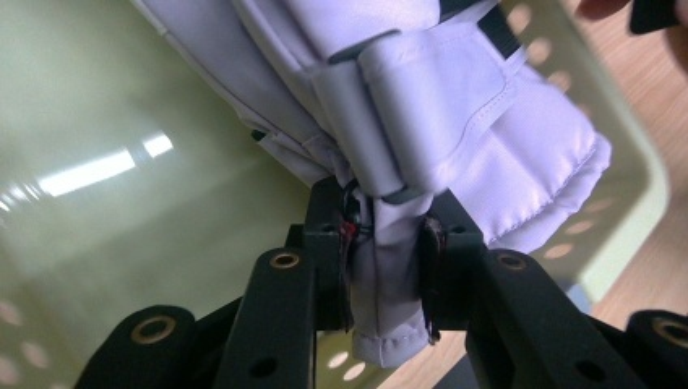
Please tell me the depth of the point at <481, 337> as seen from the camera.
about 2.9 inches
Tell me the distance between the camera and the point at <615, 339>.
about 2.5 inches
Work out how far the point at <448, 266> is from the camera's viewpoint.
about 3.1 inches
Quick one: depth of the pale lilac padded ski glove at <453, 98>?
about 3.1 inches
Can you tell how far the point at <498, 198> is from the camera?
about 4.6 inches
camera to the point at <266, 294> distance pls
about 2.5 inches
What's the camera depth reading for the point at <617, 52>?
about 11.1 inches
